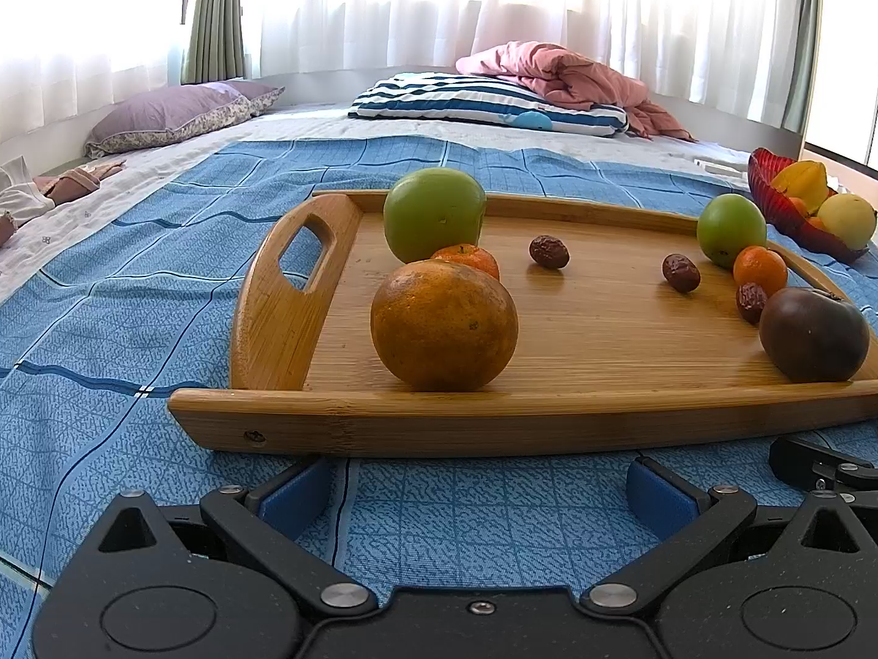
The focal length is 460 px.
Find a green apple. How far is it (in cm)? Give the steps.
Location: (434, 207)
Edges: (383, 222), (485, 202)
Apparent size = √((485 - 383)² + (222 - 202)²) = 104 px
Real size ≈ 5.6 cm
Depth = focal length · real size / apparent size = 460 · 5.6 / 104 = 24.8 cm
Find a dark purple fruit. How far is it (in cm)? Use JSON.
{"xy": [815, 335], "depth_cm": 17.7}
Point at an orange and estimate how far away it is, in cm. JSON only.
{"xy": [757, 265], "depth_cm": 26.6}
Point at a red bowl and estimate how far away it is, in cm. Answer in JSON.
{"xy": [774, 205], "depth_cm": 47.6}
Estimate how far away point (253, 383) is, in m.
0.147
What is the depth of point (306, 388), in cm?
17.0
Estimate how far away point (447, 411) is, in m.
0.141
